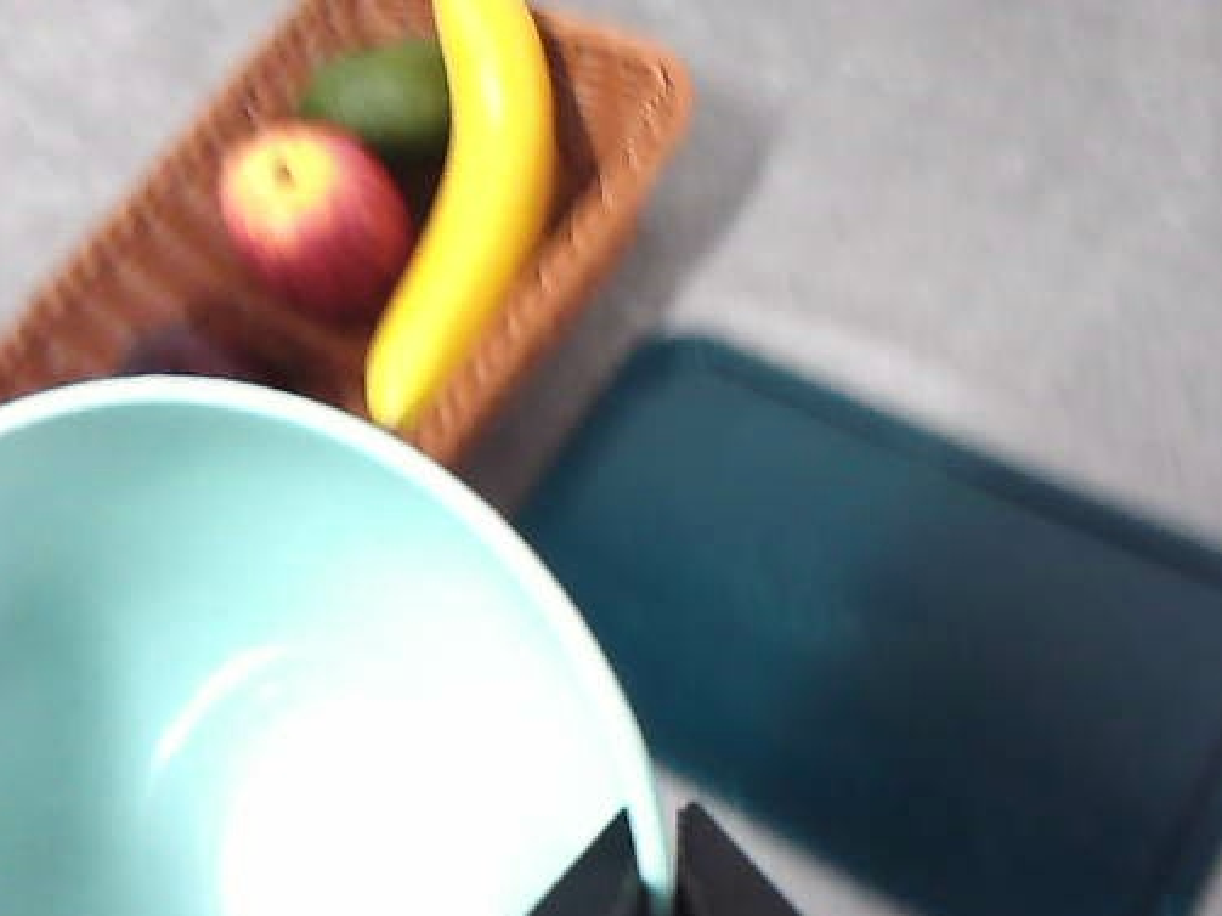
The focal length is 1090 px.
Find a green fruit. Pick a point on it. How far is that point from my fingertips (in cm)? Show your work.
Where the fingertips would meet: at (664, 843), depth ~ 12.3 cm
Green fruit: at (385, 95), depth ~ 44.6 cm
Ahead = object depth - fingertip depth = 44.6 - 12.3 = 32.3 cm
Right of the fingertips ~ -11.1 cm
Down from the fingertips ~ -22.6 cm
Straight-line distance = sqrt(ahead**2 + right**2 + down**2) = sqrt(32.3**2 + (-11.1)**2 + (-22.6)**2) = 41.0 cm
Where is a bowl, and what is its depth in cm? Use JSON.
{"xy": [224, 686], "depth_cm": 16.8}
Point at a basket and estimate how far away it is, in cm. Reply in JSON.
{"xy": [159, 266], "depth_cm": 45.5}
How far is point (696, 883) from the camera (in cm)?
10.1
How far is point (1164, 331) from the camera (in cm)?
41.3
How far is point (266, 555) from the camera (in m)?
0.155
